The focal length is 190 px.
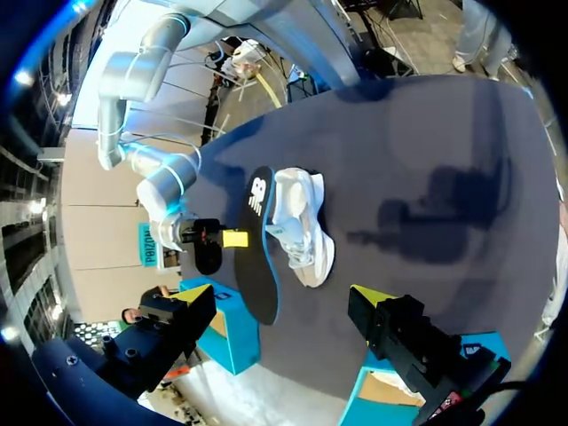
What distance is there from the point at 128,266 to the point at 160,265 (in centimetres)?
68.8

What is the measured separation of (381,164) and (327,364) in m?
0.57

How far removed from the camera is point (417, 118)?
0.30 m

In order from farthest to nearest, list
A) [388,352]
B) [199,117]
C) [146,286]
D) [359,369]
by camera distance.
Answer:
[199,117] → [146,286] → [359,369] → [388,352]

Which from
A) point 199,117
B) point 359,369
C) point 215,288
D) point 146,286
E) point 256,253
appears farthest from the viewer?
point 199,117

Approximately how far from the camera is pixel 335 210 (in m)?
0.44

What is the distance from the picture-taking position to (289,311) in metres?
0.52

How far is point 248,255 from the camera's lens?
28.9 cm

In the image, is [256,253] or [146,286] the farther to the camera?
[146,286]

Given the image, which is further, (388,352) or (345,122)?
(345,122)

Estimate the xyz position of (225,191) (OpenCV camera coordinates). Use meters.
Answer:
(-0.221, -0.102, 0.703)

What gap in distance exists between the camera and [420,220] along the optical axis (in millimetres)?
320

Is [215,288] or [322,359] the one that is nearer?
[322,359]

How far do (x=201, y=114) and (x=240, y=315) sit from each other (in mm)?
2570

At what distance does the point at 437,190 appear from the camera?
29.2 centimetres

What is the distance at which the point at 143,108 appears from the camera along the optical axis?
1441 mm

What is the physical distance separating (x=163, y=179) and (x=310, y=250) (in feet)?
1.24

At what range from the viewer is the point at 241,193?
2.120 feet

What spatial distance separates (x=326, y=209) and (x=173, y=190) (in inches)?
14.88

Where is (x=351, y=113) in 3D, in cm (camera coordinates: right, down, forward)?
(17.6, -26.9, 40.8)

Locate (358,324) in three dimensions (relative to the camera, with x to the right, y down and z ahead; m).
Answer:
(0.043, 0.060, 0.087)

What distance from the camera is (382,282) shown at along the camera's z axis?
1.202 ft

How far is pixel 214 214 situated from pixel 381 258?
25.29 inches
